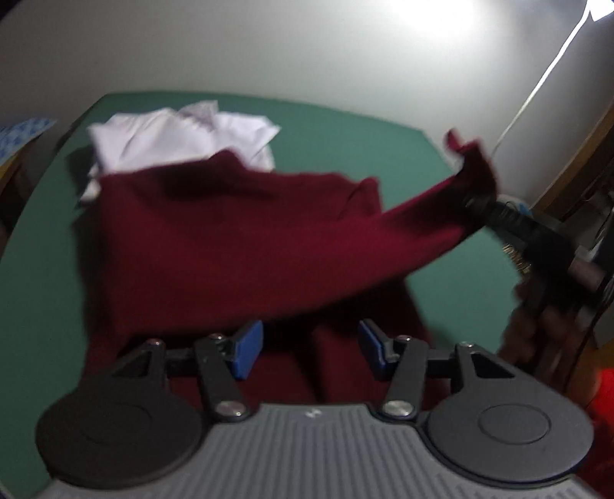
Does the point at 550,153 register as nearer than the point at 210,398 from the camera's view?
No

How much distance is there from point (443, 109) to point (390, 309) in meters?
0.625

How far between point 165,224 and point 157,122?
0.573ft

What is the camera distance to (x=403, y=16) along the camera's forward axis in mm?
424

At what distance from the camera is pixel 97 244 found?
0.230m

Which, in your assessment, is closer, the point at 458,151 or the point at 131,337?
the point at 131,337

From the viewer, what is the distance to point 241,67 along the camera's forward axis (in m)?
0.467

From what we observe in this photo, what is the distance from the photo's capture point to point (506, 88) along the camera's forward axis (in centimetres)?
58.9

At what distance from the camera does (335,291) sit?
0.228 m

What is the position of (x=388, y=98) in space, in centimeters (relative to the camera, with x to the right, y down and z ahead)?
(16.8, -36.6, 59.4)

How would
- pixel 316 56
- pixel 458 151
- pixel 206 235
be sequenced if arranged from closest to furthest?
pixel 458 151 → pixel 206 235 → pixel 316 56

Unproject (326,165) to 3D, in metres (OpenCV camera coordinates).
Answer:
(0.014, -0.135, 0.427)

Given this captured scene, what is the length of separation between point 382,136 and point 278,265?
0.445m

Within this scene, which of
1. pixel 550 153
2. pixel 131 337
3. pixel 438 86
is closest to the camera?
pixel 131 337

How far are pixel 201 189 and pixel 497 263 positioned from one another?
45.7cm

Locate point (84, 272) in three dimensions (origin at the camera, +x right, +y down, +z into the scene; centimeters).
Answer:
(-22.5, 1.8, 20.9)

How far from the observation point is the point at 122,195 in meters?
0.225

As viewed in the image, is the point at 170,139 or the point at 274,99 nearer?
the point at 170,139

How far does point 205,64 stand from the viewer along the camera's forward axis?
44.0 centimetres

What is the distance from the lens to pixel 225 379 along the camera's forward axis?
0.070m

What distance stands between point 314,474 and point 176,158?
0.333 m

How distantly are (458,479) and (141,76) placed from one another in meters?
0.663

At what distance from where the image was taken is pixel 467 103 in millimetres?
627
